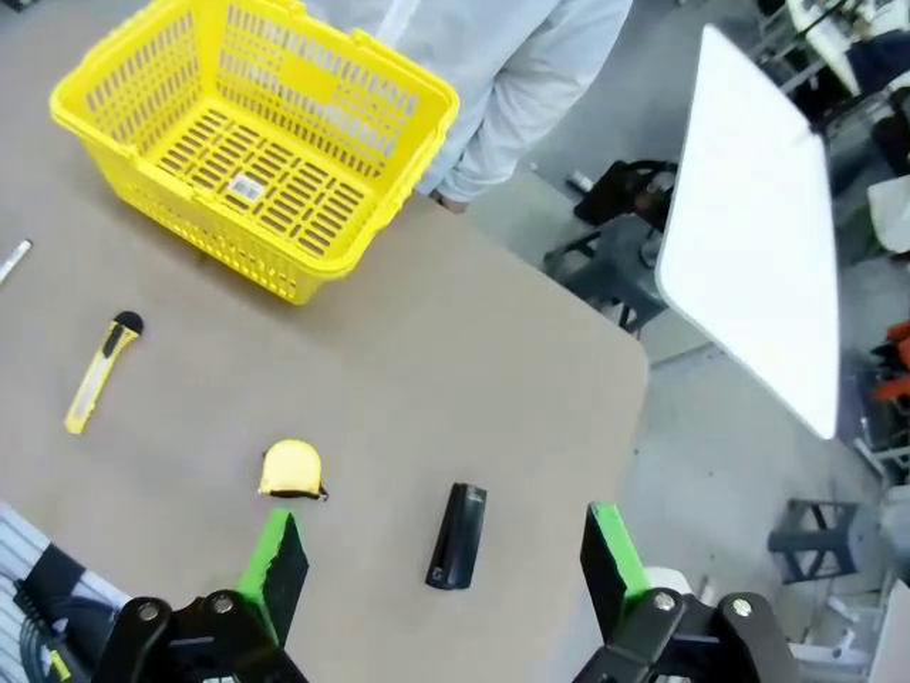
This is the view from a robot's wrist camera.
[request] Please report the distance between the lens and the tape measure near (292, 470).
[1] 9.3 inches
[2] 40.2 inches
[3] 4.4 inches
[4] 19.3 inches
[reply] [4] 19.3 inches
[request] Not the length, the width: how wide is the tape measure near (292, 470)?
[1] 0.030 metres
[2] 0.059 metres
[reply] [2] 0.059 metres
